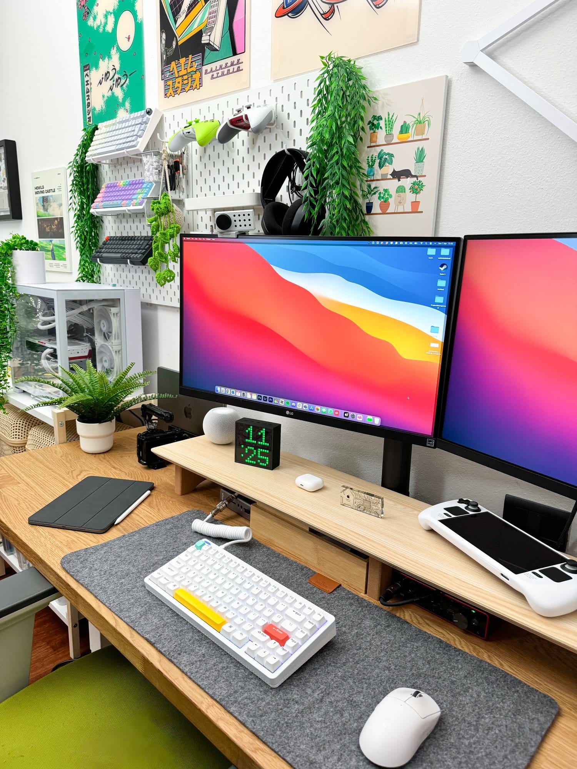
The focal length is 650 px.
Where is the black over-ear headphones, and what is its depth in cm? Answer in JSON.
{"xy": [271, 189], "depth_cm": 146.9}
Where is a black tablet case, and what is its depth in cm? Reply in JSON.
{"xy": [90, 504], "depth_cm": 132.2}
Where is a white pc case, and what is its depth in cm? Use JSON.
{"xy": [74, 330], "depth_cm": 195.1}
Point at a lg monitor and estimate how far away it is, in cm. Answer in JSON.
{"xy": [318, 327], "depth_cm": 120.9}
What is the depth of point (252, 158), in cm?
156.6
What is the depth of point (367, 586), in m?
1.088
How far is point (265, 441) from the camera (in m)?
1.293
